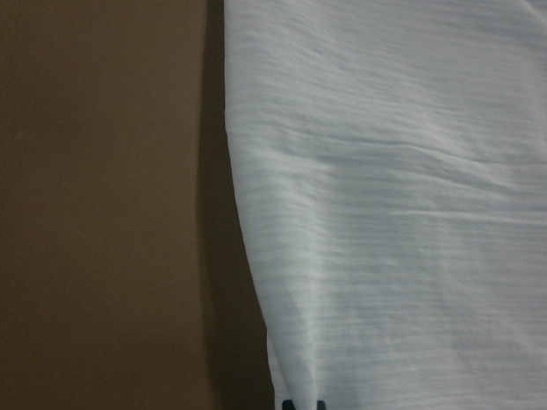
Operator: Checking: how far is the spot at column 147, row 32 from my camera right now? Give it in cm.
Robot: 19.1 cm
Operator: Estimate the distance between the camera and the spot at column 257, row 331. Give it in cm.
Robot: 17.2 cm
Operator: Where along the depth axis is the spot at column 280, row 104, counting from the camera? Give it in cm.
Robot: 18.6 cm
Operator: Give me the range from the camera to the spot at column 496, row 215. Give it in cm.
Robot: 20.7 cm
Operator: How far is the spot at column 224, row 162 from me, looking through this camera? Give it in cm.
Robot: 18.5 cm
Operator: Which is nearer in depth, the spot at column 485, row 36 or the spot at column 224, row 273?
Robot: the spot at column 224, row 273
